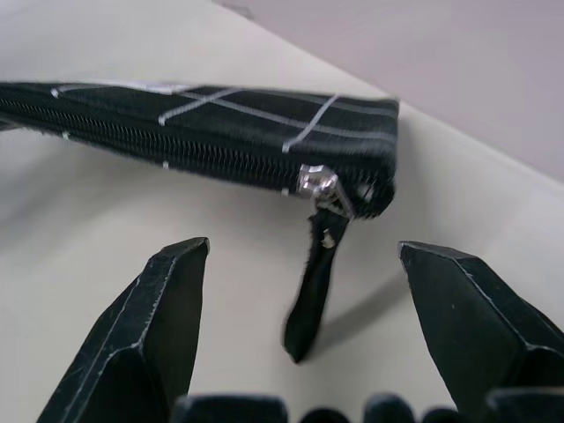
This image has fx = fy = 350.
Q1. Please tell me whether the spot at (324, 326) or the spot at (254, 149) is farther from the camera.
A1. spot at (324, 326)

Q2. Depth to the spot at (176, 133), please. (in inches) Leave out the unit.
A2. 4.3

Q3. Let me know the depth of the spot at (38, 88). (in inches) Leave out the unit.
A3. 5.2

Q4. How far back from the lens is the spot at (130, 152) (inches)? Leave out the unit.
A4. 4.9

